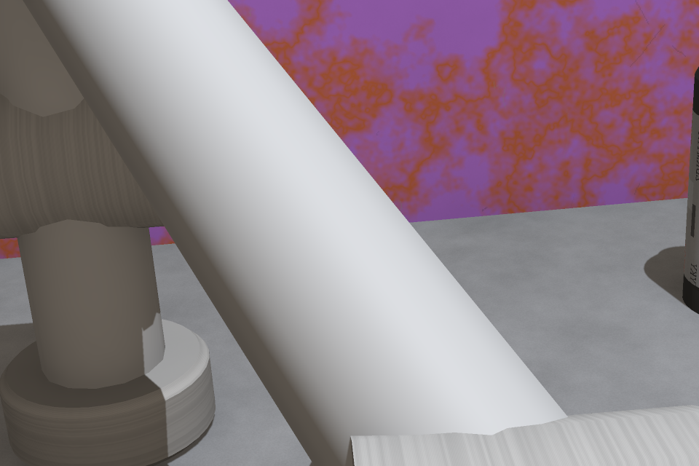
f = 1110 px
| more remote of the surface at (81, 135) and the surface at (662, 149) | The surface at (662, 149). |
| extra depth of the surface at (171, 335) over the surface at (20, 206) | 0.081m. |
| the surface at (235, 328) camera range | 0.281m. |
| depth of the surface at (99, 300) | 0.463m. |
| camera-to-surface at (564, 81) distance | 0.706m. |
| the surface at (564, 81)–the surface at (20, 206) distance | 0.389m. |
